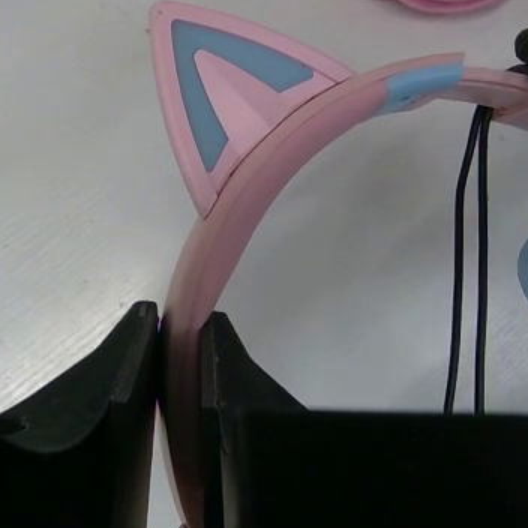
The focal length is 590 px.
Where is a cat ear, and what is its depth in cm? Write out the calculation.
Location: (231, 75)
Opposite edges: (152, 14), (266, 133)
Size in the image = √((266 − 152)² + (133 − 14)²) = 165 px
Real size ≈ 3.9 cm
Depth = focal length × real size / size in the image = 590 × 3.9 / 165 = 13.9 cm
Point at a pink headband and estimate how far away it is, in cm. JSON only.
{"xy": [255, 102], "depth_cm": 14.0}
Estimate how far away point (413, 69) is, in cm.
14.6
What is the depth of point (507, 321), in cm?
38.2
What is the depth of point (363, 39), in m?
0.390
